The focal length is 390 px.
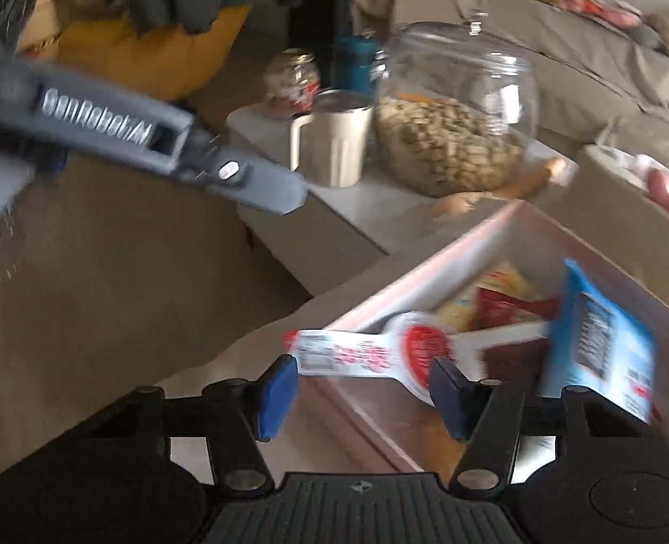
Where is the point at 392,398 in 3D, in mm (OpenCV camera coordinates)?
(33, 74, 221)

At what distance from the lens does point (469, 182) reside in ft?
1.818

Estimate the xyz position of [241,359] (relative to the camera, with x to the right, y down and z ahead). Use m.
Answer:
(-0.062, 0.057, 0.252)

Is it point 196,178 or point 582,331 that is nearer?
point 196,178

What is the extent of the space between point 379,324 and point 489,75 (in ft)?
1.498

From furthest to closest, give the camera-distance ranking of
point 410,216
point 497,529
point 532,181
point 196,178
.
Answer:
point 532,181, point 410,216, point 196,178, point 497,529

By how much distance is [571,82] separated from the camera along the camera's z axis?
1246 millimetres

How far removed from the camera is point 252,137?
0.753 m

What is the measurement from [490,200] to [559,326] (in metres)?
0.247

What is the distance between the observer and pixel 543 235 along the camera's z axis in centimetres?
25.7

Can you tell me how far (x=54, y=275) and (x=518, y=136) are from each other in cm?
129.9

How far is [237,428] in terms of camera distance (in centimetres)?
7.3

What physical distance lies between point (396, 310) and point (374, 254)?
0.321 metres

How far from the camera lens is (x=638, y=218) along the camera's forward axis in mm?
230

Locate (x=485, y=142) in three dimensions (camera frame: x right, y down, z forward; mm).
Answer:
(221, -191, 532)

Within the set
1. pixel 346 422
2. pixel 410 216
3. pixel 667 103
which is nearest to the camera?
pixel 346 422

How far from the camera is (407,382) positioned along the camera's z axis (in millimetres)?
196

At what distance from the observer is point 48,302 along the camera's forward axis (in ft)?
3.169

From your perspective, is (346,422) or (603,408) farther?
(346,422)

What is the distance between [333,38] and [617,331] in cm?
193.8

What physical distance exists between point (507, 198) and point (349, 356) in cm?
50.7

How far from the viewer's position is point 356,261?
1.932 ft

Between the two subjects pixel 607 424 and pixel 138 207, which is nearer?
pixel 607 424
